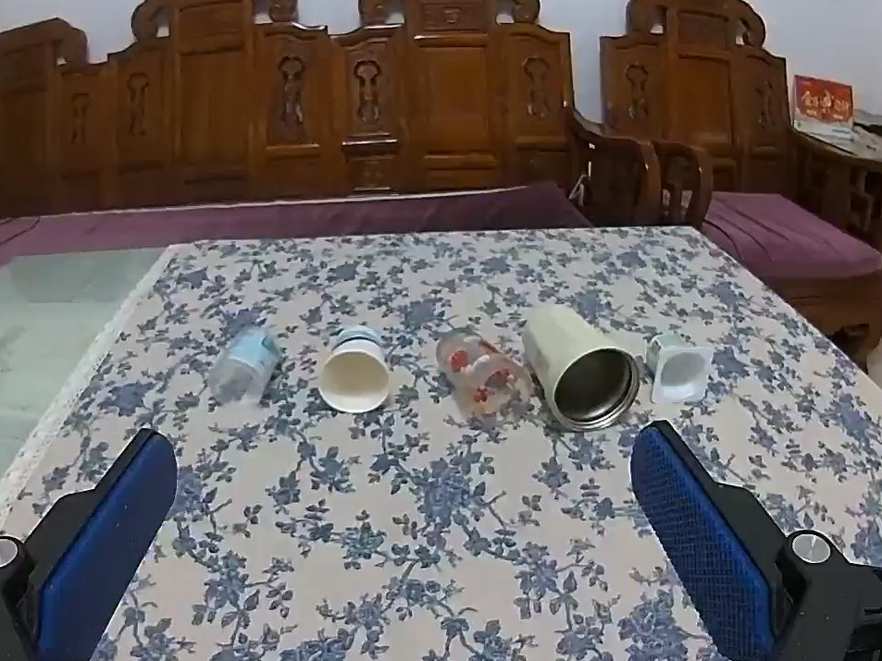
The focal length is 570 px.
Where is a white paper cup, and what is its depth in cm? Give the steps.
Pixel: (352, 378)
Edge pixels: (316, 369), (389, 369)
Span in pixels = 389 - 316 = 73 px
Actual span: about 7.0 cm
Depth = focal length * actual span / span in pixels = 570 * 7.0 / 73 = 54.7 cm
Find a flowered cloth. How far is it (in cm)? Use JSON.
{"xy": [408, 582], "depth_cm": 36.8}
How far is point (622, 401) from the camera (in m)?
0.52
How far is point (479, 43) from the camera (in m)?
1.55
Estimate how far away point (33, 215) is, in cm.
158.8
